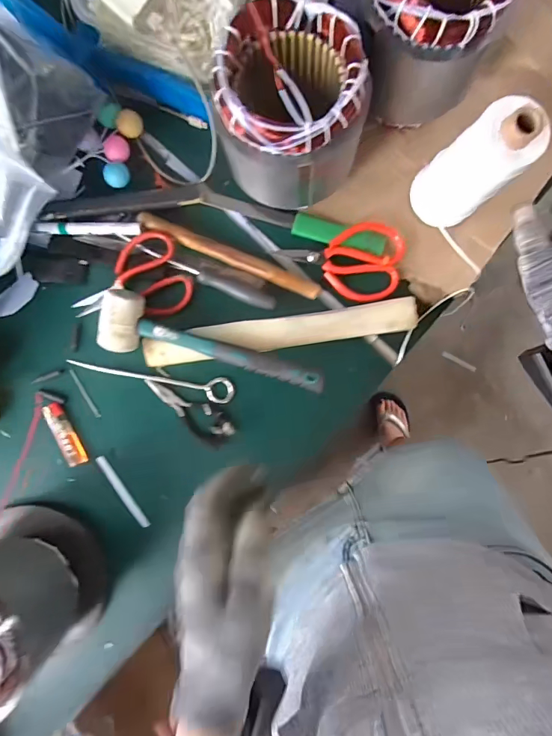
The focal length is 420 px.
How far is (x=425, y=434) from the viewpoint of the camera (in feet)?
4.21

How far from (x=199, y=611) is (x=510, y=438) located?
3.937 feet

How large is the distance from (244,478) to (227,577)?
65mm

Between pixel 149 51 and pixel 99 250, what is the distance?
0.750ft

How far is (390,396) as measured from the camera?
1.23 meters

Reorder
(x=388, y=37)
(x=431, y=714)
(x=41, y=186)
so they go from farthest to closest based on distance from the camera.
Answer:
(x=388, y=37) > (x=41, y=186) > (x=431, y=714)

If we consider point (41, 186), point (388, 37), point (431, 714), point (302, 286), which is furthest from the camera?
point (302, 286)

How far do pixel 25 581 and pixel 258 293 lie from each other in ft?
1.55

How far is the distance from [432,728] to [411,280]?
0.45 m

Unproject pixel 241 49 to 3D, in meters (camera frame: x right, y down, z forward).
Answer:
(-0.033, -0.309, 0.403)

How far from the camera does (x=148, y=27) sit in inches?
16.72

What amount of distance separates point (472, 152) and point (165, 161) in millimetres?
368

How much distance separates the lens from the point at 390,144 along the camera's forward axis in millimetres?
531

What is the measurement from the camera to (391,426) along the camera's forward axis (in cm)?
120.8

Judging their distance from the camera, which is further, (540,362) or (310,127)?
(540,362)

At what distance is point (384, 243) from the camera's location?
522 mm

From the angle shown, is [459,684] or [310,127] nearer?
[459,684]

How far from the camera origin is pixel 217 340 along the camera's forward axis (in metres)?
0.51

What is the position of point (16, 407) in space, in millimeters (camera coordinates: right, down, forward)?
(-352, 53, 564)

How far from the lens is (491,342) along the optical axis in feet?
3.94

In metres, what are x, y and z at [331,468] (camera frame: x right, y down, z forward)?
(0.173, 0.312, 1.289)

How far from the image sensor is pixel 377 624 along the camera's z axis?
0.32 m
